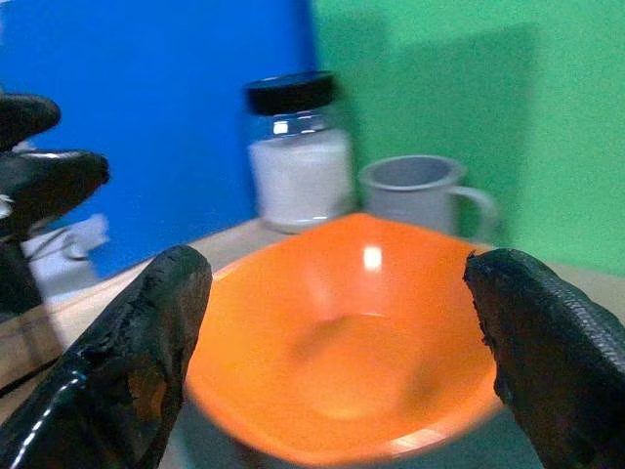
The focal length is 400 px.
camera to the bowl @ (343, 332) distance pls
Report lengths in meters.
0.288 m
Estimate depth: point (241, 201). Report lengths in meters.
0.506 m
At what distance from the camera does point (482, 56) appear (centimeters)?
33.0 cm
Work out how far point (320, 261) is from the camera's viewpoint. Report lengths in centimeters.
31.7 cm
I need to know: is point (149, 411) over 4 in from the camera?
no
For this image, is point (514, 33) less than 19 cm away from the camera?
no
